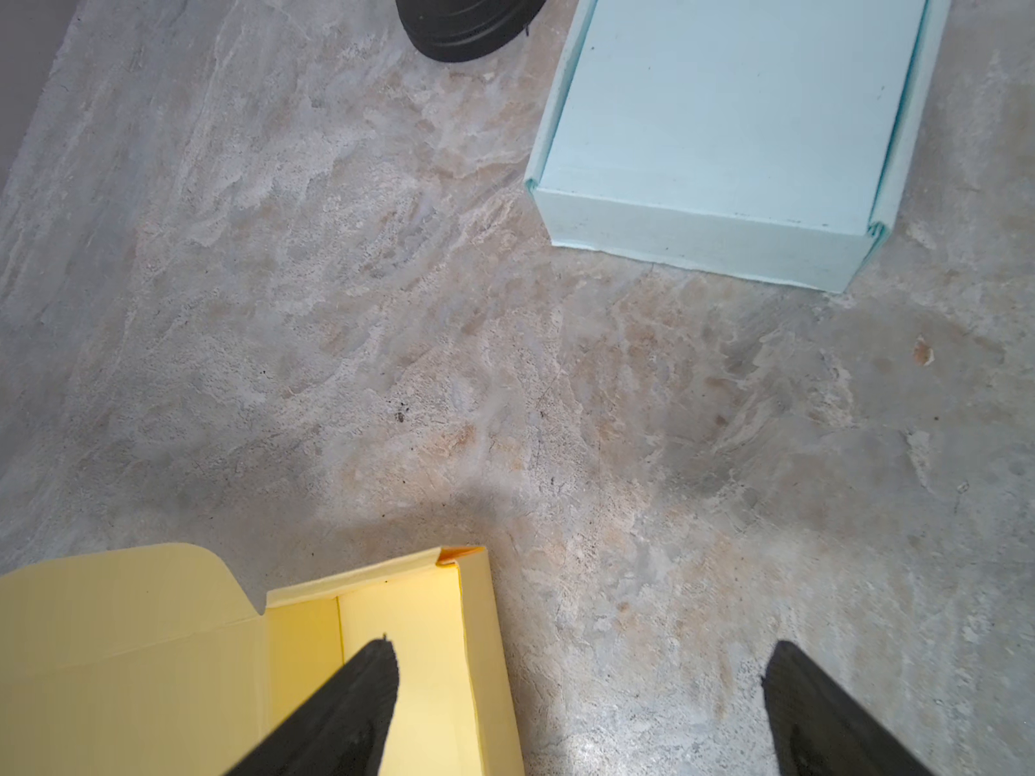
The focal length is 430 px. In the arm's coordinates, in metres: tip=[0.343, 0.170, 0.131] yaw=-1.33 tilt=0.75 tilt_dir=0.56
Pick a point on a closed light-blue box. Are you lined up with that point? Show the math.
Closed light-blue box: pixel (731, 121)
Spot straight below the gripper: (638, 592)
Gap right in the picture ~ 0.054 m
Gap up in the picture ~ 0.186 m
Picture right, in the arm's axes = (cos(yaw), sin(yaw)) = (cos(-1.33), sin(-1.33)) = (0.238, -0.971)
Picture up, in the arm's axes = (-sin(yaw), cos(yaw)) = (0.971, 0.238)
Move = gap right * picture right + gap up * picture up = 0.054 * (0.238, -0.971) + 0.186 * (0.971, 0.238) = (0.193, -0.008) m
New position = tip + move = (0.343, 0.170) + (0.193, -0.008) = (0.536, 0.162) m
Distance to move = sqrt(0.193**2 + (-0.008)**2) = 0.193 m
Lined up (within 0.02 m)? 0.193 >= 0.02, so no
